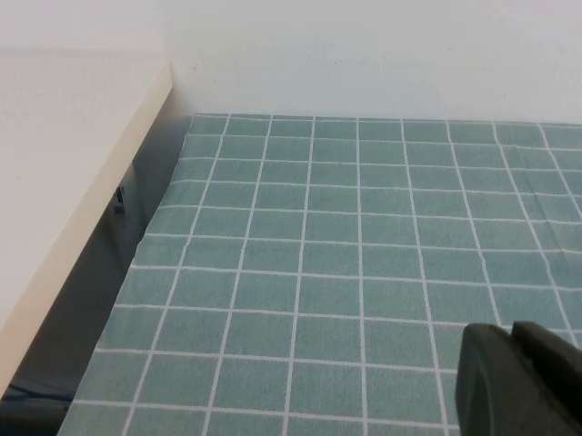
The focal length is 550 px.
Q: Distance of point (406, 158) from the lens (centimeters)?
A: 55.6 centimeters
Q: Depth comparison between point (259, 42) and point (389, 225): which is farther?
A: point (259, 42)
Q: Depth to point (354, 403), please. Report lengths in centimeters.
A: 34.5 centimeters
